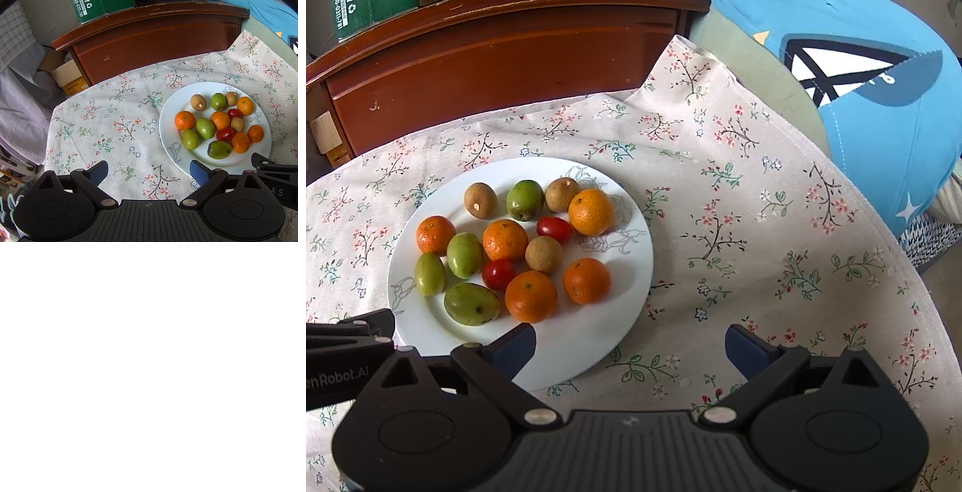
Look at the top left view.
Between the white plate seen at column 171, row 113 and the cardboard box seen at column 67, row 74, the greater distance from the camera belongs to the cardboard box.
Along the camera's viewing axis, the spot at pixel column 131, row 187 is 19.1 cm out.
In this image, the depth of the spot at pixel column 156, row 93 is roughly 28.2 cm.
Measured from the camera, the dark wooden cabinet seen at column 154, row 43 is 27.2 cm away.
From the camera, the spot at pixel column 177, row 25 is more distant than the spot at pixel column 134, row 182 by 4.7 cm.
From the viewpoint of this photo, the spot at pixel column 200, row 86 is 25.7 cm away.
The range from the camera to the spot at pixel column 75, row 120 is 28.6 cm.
